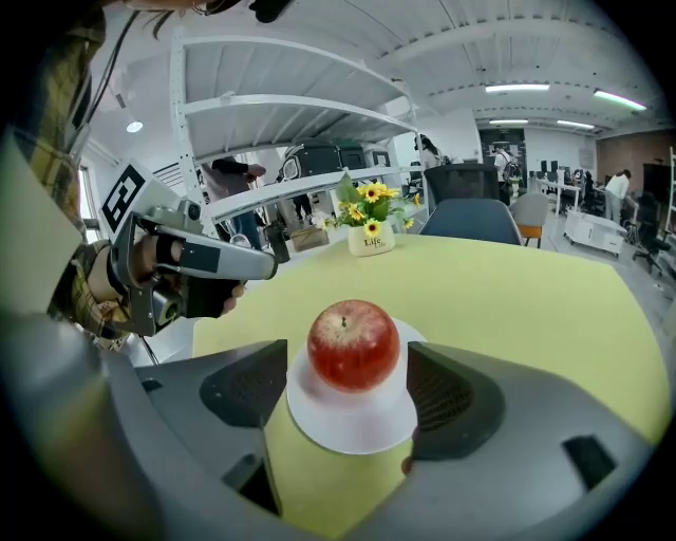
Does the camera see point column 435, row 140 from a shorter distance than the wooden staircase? Not in this picture.
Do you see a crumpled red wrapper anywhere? No.
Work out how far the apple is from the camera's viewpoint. 103 millimeters.
